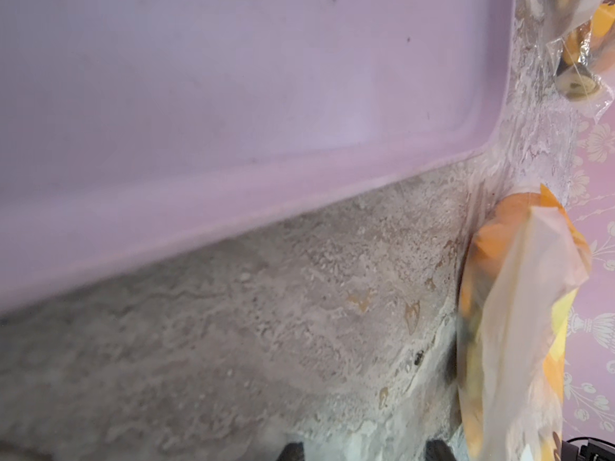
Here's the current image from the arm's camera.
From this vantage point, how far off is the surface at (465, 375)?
about 18 cm
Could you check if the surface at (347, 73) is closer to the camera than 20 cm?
yep
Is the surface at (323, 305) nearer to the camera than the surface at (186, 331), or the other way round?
the surface at (186, 331)
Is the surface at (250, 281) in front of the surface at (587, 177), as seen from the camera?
yep
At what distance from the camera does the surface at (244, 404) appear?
about 9 cm
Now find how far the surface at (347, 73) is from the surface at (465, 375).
about 16 cm
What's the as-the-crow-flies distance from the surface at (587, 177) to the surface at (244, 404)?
about 61 cm
